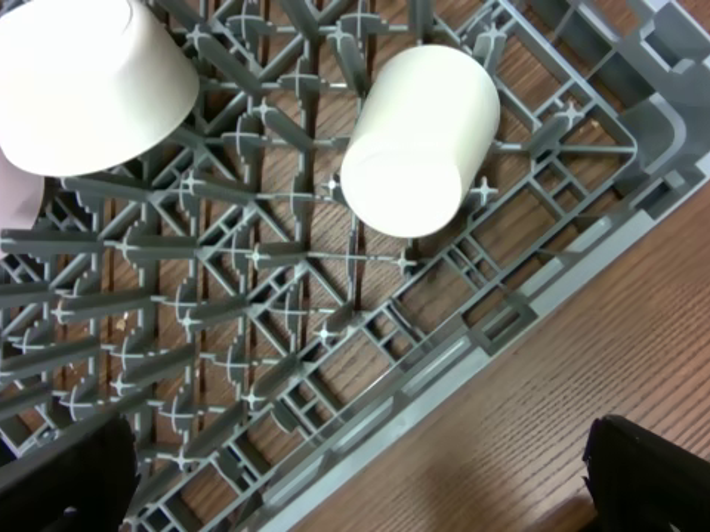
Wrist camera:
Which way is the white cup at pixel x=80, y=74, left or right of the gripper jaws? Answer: left
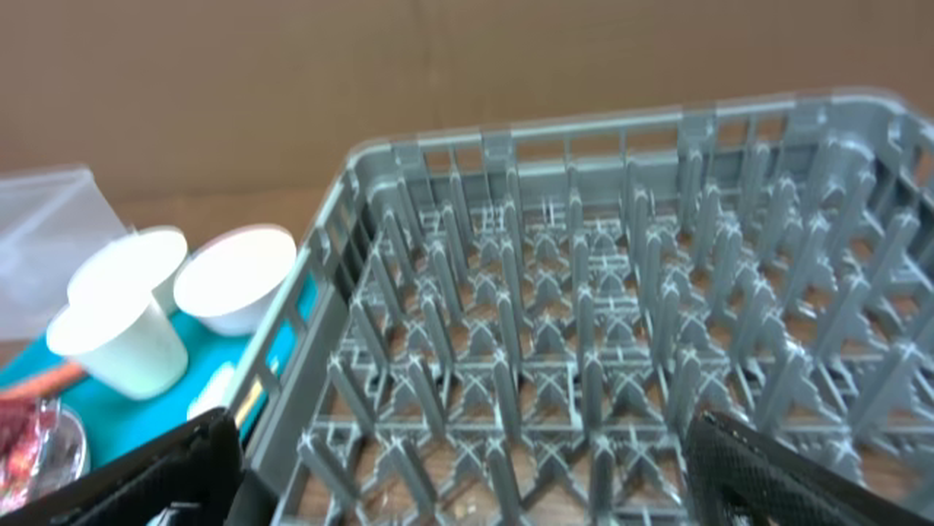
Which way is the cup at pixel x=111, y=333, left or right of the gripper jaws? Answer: left
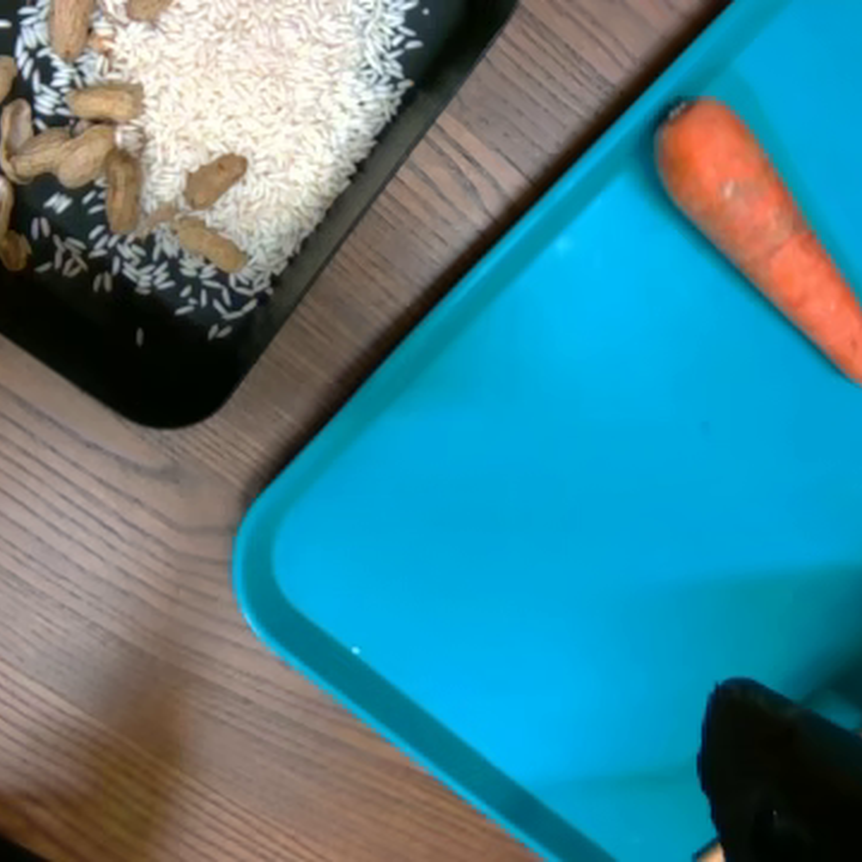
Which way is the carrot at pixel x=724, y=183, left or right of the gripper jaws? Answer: right
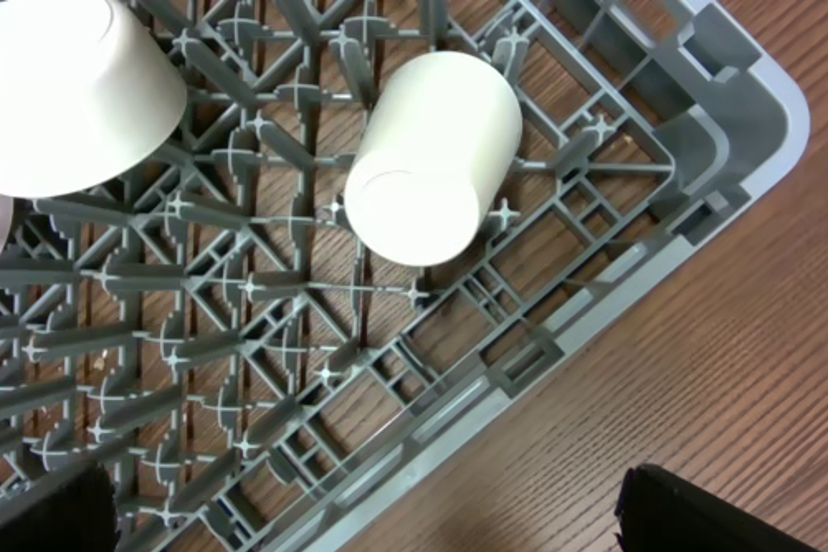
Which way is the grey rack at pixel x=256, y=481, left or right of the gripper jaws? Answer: left
